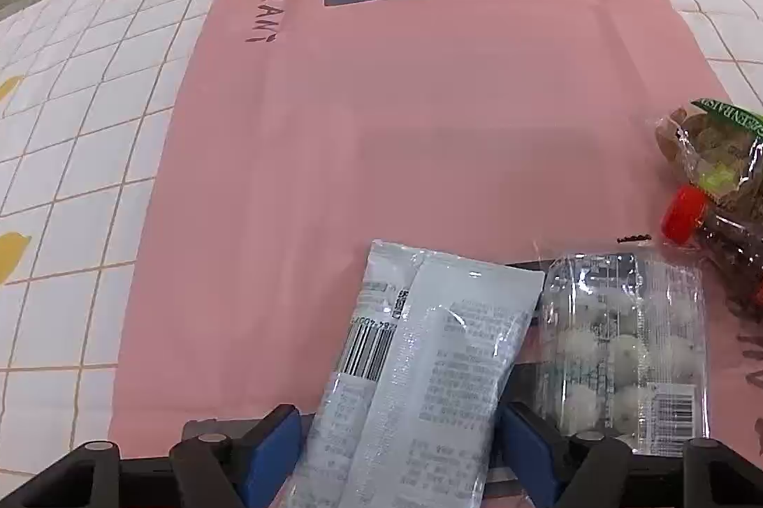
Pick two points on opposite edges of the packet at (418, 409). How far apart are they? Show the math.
Real size ≈ 3.6 cm
Edge pixels: (374, 397), (492, 429)
Size in the image = √((492 - 374)² + (429 - 397)²) = 122 px
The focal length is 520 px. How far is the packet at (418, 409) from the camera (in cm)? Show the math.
Depth = focal length × real size / size in the image = 520 × 3.6 / 122 = 15.3 cm
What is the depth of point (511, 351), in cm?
15.3
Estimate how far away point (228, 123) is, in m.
0.238
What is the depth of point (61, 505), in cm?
7.2
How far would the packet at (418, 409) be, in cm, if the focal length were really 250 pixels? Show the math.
Depth = focal length × real size / size in the image = 250 × 3.6 / 122 = 7.4 cm
